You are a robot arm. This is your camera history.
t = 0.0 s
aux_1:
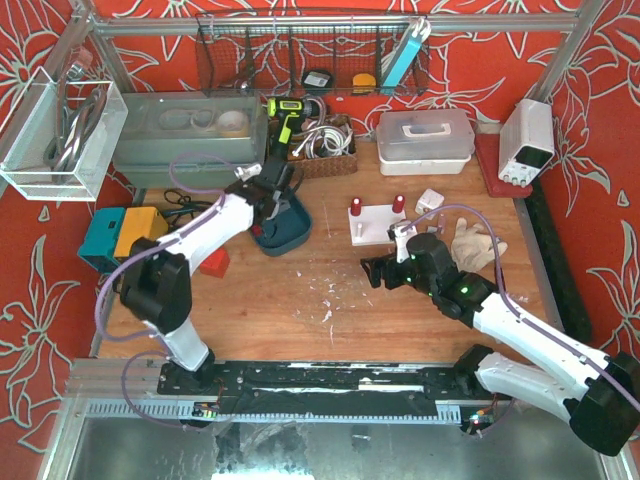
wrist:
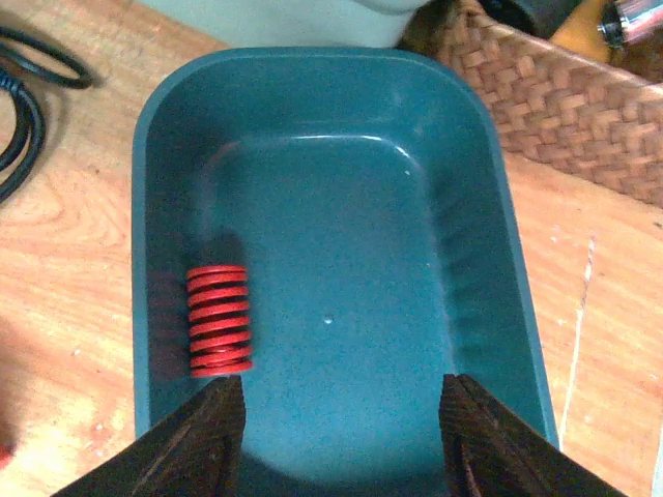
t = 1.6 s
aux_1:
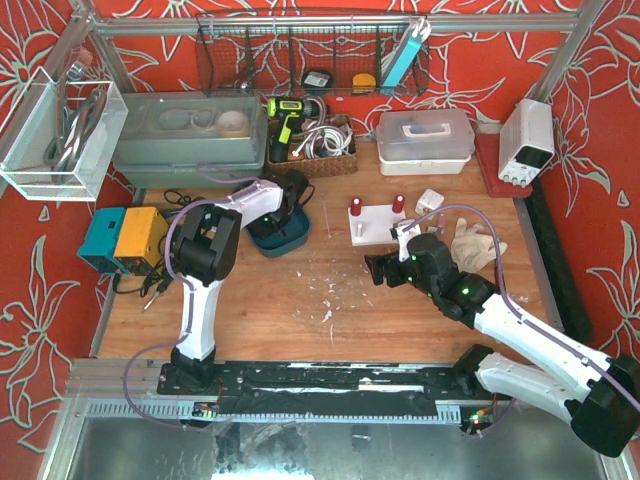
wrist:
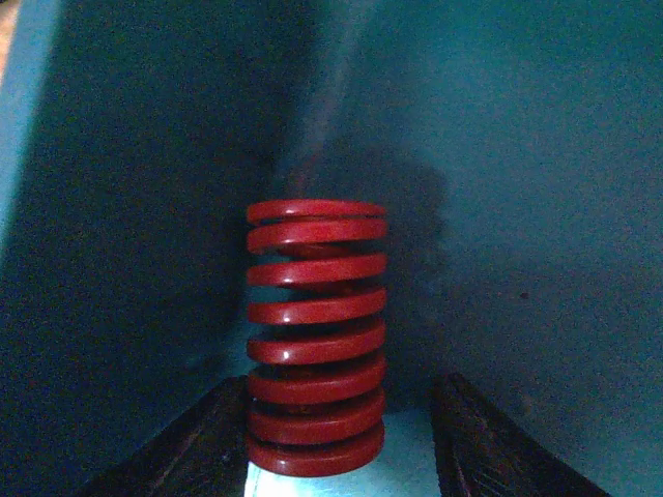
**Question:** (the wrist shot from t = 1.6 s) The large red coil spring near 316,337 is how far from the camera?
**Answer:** around 7.7 centimetres

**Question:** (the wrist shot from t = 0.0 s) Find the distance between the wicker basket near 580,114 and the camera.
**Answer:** around 21.0 centimetres

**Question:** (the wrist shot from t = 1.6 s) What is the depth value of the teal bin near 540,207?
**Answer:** around 9.3 centimetres

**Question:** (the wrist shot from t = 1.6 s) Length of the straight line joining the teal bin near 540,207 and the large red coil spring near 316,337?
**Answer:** around 5.9 centimetres

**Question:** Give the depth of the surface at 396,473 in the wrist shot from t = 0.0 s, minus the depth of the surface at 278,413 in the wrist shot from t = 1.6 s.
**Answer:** 13.6 centimetres

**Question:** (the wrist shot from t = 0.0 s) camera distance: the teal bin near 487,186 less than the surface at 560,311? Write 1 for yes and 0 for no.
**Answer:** 1

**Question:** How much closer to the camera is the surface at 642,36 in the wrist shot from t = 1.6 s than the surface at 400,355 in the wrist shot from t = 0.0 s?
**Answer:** 13.7 centimetres

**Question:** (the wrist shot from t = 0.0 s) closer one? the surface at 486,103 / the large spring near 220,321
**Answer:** the large spring near 220,321

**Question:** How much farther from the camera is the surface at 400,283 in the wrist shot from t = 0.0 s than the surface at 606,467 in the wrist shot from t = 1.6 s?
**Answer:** 14.5 centimetres

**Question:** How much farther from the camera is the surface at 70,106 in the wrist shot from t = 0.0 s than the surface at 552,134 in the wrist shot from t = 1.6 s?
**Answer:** 13.8 centimetres

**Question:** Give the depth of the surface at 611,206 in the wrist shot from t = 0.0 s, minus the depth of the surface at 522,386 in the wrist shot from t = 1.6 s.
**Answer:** 17.9 centimetres

